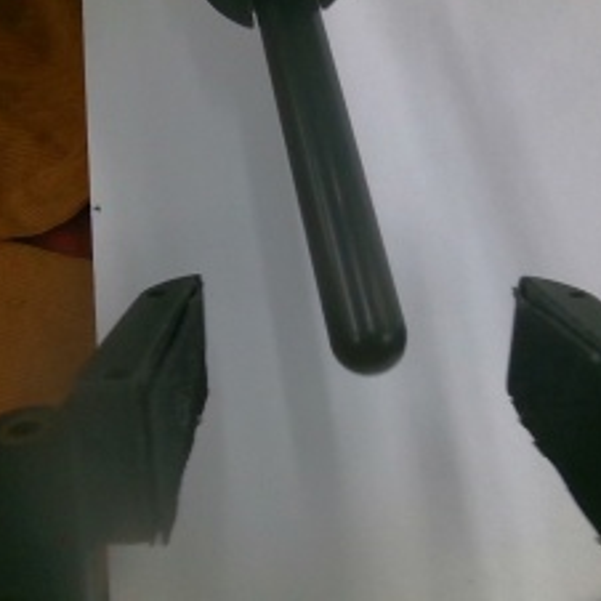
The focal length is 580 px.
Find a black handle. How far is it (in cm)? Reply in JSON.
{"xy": [365, 323], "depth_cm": 8.5}
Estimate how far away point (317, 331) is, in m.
0.169
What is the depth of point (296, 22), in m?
0.105
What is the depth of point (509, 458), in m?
0.158
